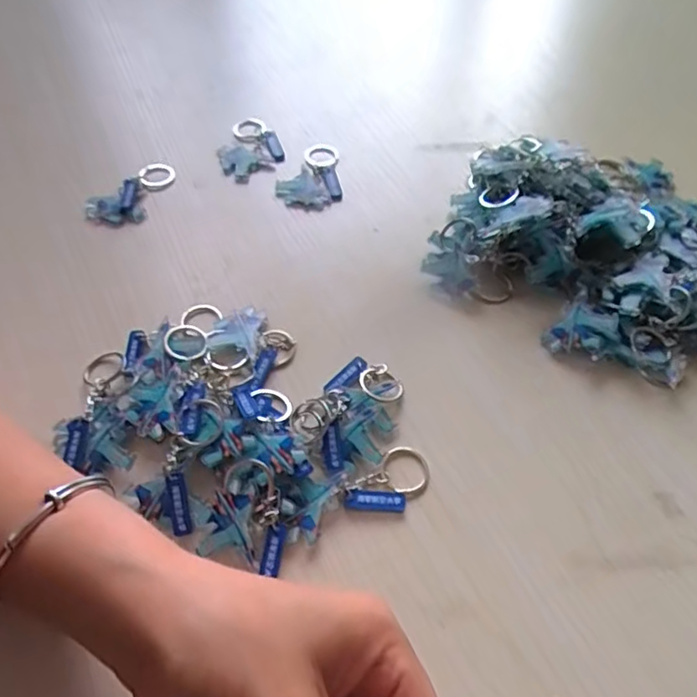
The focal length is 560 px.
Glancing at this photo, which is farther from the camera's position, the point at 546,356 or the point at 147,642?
the point at 546,356

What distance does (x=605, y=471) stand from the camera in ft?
0.954

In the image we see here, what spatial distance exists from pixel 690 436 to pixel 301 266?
0.830ft

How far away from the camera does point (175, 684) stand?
0.170m

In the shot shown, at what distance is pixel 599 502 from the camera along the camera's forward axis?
281 mm

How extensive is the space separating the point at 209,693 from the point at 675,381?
28.2 cm

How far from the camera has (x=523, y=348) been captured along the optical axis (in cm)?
33.4

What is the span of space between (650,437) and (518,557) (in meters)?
0.102

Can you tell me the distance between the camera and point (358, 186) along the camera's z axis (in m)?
0.420

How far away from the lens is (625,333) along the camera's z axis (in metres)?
0.322

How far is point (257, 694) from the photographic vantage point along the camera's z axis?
0.164 m

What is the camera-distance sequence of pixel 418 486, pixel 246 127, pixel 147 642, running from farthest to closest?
pixel 246 127 > pixel 418 486 > pixel 147 642

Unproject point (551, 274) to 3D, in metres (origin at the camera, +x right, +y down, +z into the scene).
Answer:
(0.122, -0.045, 0.339)

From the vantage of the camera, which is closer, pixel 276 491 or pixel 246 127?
pixel 276 491

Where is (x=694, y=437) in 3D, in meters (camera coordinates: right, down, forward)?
(0.184, 0.048, 0.300)

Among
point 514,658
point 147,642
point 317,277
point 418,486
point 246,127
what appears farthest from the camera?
point 246,127

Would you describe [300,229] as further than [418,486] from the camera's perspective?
Yes

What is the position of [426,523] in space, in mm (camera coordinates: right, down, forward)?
(38, 85, 274)

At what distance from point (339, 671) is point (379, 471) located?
111 millimetres

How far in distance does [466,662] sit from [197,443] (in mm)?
157

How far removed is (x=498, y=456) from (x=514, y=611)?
7.7 centimetres

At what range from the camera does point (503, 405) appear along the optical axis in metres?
0.315

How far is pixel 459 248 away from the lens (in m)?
0.356
